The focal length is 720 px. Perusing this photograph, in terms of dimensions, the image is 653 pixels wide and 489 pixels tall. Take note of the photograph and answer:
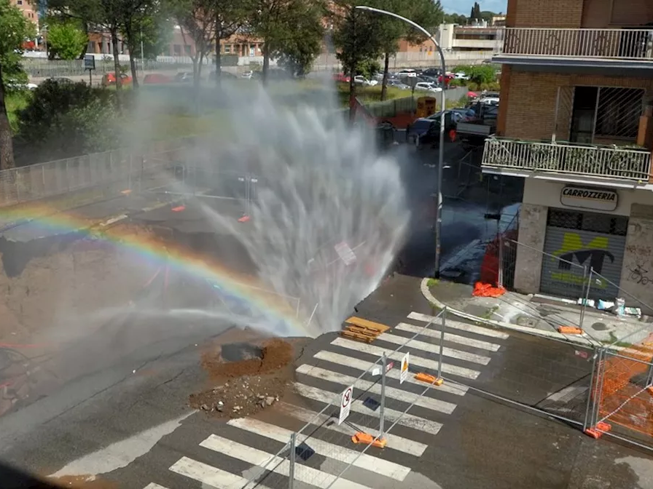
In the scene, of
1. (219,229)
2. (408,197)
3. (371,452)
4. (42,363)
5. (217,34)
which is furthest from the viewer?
(217,34)

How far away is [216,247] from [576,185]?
11582 millimetres

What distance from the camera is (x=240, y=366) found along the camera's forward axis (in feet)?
52.9

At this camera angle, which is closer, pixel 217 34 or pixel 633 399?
pixel 633 399

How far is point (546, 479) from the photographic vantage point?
1219cm

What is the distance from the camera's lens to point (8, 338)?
1936 centimetres

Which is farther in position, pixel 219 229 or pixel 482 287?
pixel 219 229

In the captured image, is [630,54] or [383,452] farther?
[630,54]

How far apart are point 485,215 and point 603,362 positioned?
16.6 m

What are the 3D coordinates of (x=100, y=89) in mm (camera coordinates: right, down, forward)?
(-10335, -7076, 32423)

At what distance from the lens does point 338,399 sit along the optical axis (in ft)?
47.5

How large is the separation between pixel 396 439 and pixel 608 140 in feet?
36.1

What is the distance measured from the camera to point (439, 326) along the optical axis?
62.7 feet

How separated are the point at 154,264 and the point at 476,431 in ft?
44.8

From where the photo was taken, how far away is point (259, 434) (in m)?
13.1

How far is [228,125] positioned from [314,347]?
27.1m

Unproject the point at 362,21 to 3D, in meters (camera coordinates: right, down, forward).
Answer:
(2.60, -16.22, 52.48)

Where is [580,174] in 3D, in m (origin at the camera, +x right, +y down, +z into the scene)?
(6.55, -1.82, 18.97)

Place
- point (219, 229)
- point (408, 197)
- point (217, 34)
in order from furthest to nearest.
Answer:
point (217, 34) → point (408, 197) → point (219, 229)

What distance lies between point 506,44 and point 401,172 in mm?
17750

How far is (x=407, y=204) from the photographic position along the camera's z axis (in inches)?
1242

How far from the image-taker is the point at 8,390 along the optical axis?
17007 mm

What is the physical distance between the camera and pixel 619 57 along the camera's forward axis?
59.8ft
